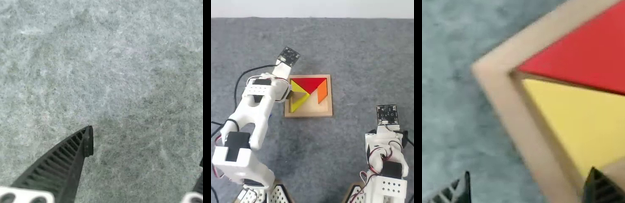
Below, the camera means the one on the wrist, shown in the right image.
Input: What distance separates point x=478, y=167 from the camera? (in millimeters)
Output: approx. 146 mm
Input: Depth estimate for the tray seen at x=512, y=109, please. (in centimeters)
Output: approx. 13.8 cm
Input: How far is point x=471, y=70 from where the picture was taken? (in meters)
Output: approx. 0.150 m
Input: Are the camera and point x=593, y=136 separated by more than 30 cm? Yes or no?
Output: no
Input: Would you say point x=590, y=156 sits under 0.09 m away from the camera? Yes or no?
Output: no
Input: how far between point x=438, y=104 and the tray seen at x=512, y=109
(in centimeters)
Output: approx. 3.3 cm
